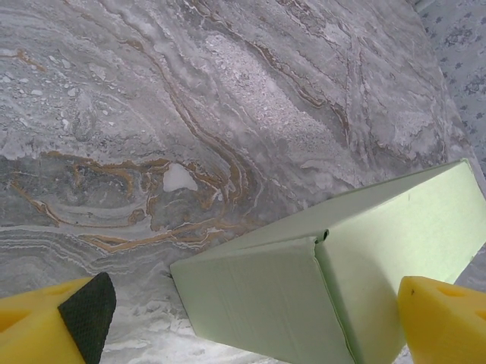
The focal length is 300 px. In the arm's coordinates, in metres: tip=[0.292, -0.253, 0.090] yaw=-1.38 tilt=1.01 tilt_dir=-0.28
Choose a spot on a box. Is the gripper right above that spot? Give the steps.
Box: at (304, 288)
Going straight down, the gripper lands at: (162, 301)
Offset right in the image ≈ 0.010 m
Offset up in the image ≈ 0.001 m
Image right, in the arm's axes = (cos(yaw), sin(yaw)) = (cos(-1.38), sin(-1.38)) = (0.190, -0.982)
Image up, in the arm's axes = (-sin(yaw), cos(yaw)) = (0.982, 0.190)
Move = offset right × image right + offset up × image up = 0.010 × (0.190, -0.982) + 0.001 × (0.982, 0.190) = (0.003, -0.010) m
Target = tip + move = (0.292, -0.253) + (0.003, -0.010) = (0.295, -0.263) m
Distance to move = √(0.003² + (-0.010)²) = 0.010 m
Lined up (within 0.02 m)? 0.010 < 0.02, so yes
